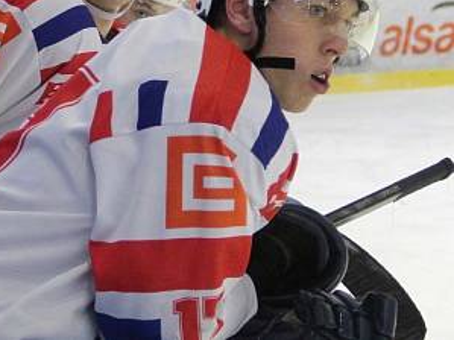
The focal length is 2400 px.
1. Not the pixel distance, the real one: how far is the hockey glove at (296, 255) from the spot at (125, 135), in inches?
Around 19.6 in
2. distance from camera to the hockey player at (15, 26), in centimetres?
Around 419.7 cm
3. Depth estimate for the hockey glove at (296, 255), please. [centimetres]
Around 378.0 cm
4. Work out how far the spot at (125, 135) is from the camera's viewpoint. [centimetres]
Around 343.0 cm
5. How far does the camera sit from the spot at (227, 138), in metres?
Around 3.401 m
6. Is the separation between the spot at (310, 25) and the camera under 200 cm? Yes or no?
No
